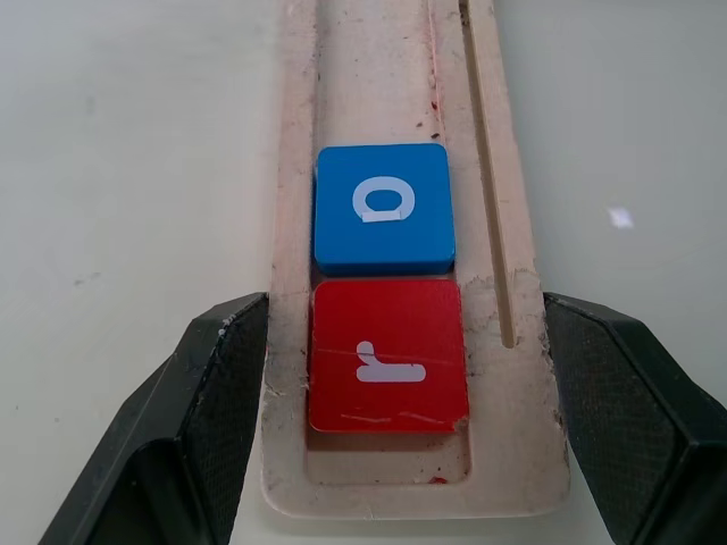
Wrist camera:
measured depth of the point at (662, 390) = 0.063 m
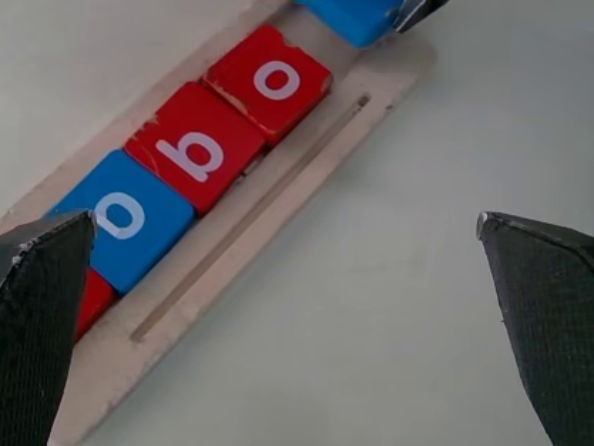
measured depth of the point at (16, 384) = 0.066 m
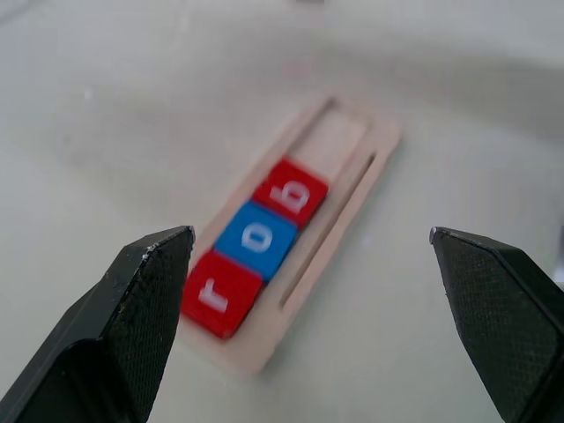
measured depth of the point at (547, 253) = 0.185 m
